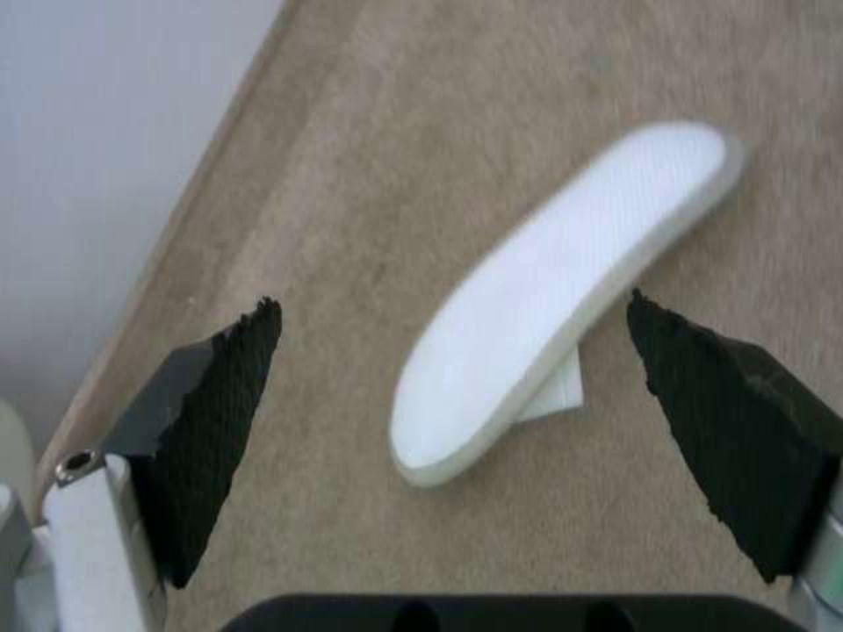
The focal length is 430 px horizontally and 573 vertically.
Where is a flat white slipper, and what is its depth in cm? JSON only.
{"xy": [563, 289], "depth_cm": 25.2}
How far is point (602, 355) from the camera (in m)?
0.275
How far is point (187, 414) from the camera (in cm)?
8.1
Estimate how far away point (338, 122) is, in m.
0.484
